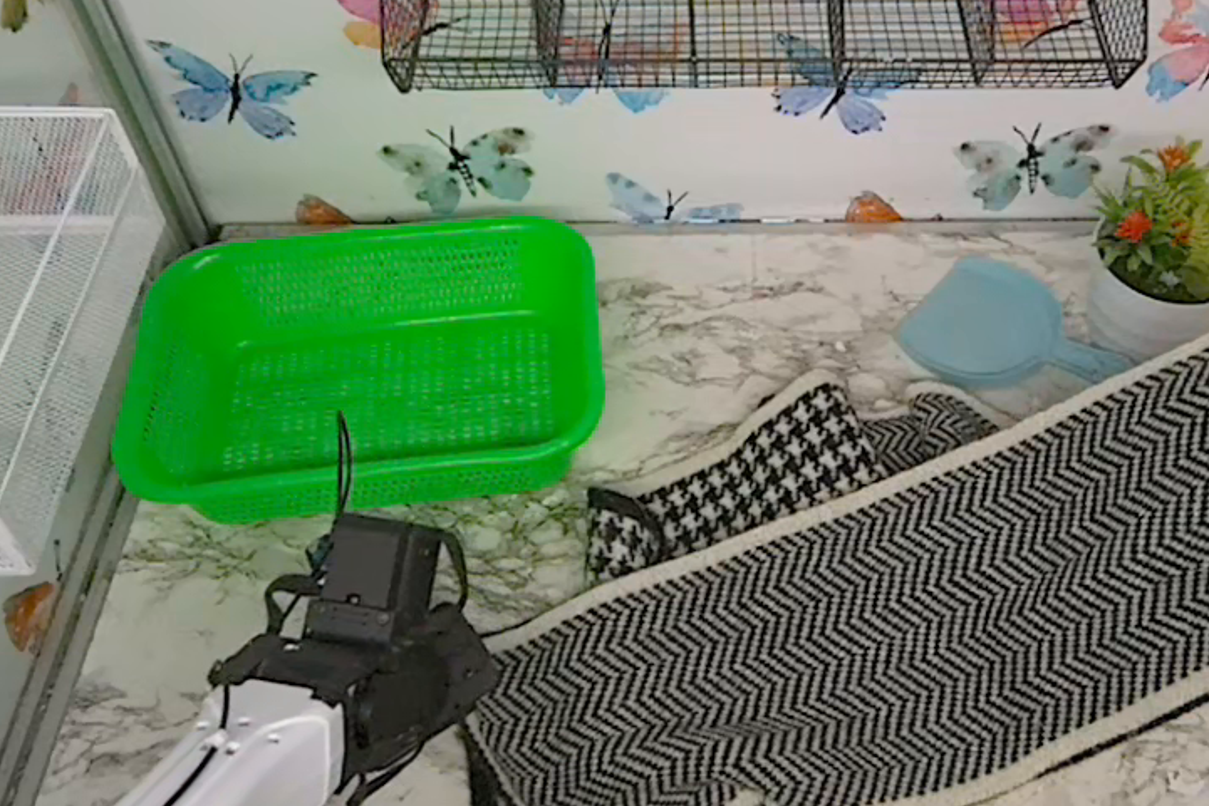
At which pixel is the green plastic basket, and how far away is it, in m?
(285, 372), 1.123 m
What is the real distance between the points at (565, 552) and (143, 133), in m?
0.55
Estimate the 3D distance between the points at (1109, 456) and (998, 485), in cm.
8.6
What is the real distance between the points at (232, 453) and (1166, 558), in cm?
74.8
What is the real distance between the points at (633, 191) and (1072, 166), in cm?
42.9
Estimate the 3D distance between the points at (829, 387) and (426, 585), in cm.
41.3
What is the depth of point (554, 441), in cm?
97.0
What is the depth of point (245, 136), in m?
1.18
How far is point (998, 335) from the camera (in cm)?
115.3
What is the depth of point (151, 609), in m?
0.97
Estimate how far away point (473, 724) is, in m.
0.87
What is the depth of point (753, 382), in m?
1.12
